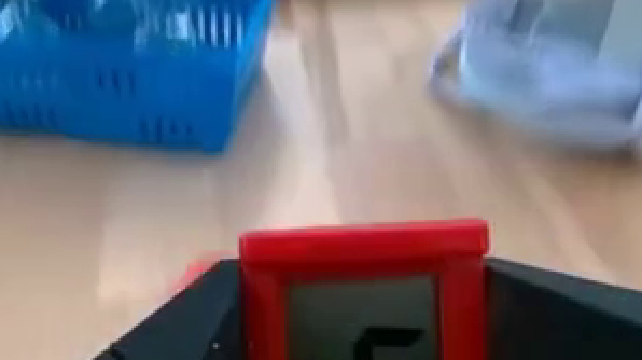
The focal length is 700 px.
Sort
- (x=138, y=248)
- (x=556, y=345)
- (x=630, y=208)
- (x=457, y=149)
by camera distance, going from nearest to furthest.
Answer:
1. (x=556, y=345)
2. (x=138, y=248)
3. (x=630, y=208)
4. (x=457, y=149)

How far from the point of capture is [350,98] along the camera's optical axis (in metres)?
0.352

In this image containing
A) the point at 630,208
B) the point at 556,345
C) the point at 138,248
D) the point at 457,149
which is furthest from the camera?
the point at 457,149

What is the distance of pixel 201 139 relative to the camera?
0.996 feet

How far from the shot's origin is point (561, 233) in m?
0.281

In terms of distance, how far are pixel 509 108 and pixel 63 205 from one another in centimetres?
20.0

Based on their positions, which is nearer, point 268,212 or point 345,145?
point 268,212

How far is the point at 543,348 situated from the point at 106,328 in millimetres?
189

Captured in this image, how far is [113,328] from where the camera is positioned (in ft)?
0.787

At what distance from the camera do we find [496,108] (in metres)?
0.328

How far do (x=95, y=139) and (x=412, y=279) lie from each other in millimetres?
248

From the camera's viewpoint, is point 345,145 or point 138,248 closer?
point 138,248

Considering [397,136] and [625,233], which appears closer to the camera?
[625,233]

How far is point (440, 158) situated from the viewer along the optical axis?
31.6cm

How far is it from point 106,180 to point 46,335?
8.2 centimetres

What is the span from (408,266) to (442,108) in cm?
25.7

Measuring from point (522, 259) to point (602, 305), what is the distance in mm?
200

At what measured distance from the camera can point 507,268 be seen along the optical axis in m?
0.096

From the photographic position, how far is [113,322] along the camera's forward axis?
0.242 m

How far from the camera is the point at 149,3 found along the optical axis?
309mm

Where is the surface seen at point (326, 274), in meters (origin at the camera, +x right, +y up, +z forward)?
(0.001, -0.013, 0.097)

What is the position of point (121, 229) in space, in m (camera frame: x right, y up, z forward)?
(-0.079, -0.020, 0.277)

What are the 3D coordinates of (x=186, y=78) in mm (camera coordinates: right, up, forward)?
(-54, 41, 280)
